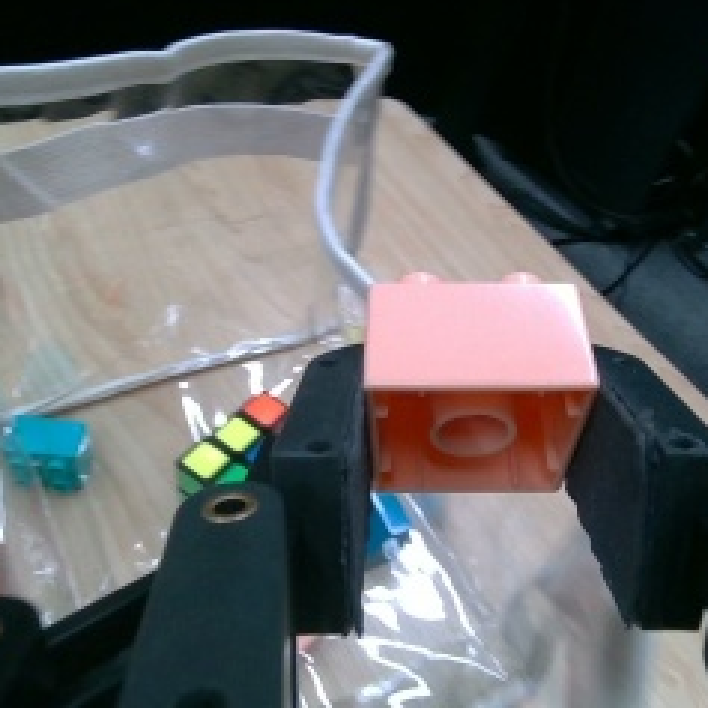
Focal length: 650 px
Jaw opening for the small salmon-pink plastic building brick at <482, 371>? 0.030 m
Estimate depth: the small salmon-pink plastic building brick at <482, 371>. 0.086 m
